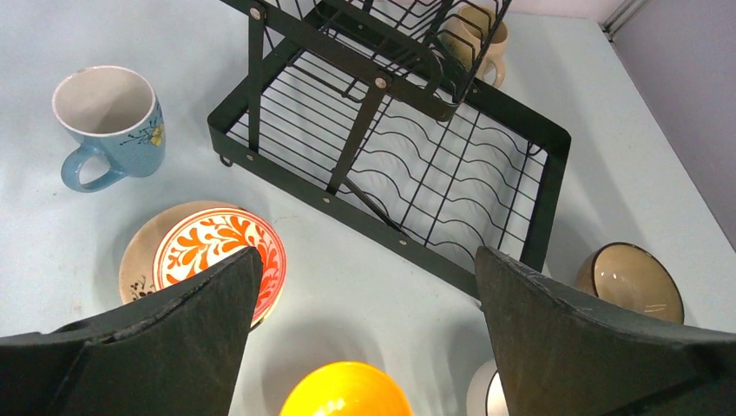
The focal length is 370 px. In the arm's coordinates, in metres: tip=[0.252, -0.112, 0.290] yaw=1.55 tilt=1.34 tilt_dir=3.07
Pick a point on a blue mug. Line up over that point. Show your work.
Blue mug: pixel (106, 106)
Going straight down, the gripper lands at: (303, 338)
Error right in the image: about -0.225 m
Error up in the image: about 0.213 m
Image right, in the arm's axes = (cos(yaw), sin(yaw)) = (cos(1.55), sin(1.55)) = (0.021, 1.000)
Image up, in the arm's axes = (-sin(yaw), cos(yaw)) = (-1.000, 0.021)
Move = error right * image right + error up * image up = -0.225 * (0.021, 1.000) + 0.213 * (-1.000, 0.021) = (-0.218, -0.221) m
Target = tip + move = (0.252, -0.112) + (-0.218, -0.221) = (0.034, -0.333) m
Distance to move = sqrt((-0.218)^2 + (-0.221)^2) = 0.310 m
Already lined up (within 0.02 m)? 0.310 >= 0.02, so no
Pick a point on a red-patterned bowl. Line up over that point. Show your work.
Red-patterned bowl: pixel (220, 230)
Going straight down, the gripper lands at: (303, 338)
Error right in the image: about -0.095 m
Error up in the image: about 0.096 m
Image right, in the arm's axes = (cos(yaw), sin(yaw)) = (cos(1.55), sin(1.55)) = (0.021, 1.000)
Image up, in the arm's axes = (-sin(yaw), cos(yaw)) = (-1.000, 0.021)
Move = error right * image right + error up * image up = -0.095 * (0.021, 1.000) + 0.096 * (-1.000, 0.021) = (-0.098, -0.093) m
Target = tip + move = (0.252, -0.112) + (-0.098, -0.093) = (0.154, -0.205) m
Distance to move = sqrt((-0.098)^2 + (-0.093)^2) = 0.135 m
Already lined up (within 0.02 m)? 0.135 >= 0.02, so no
